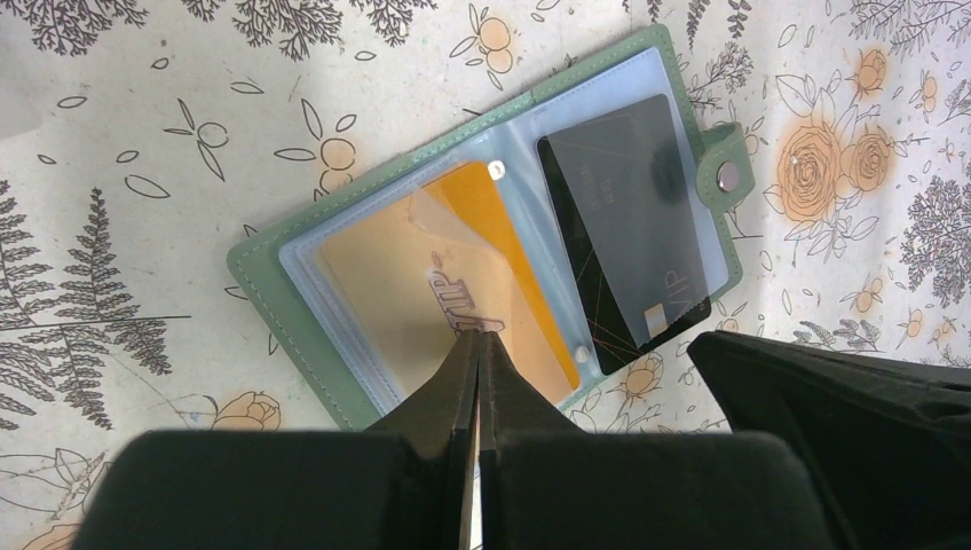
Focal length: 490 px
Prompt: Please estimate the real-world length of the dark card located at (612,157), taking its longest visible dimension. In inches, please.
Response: 3.3in

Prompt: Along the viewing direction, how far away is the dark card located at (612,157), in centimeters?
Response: 16.1cm

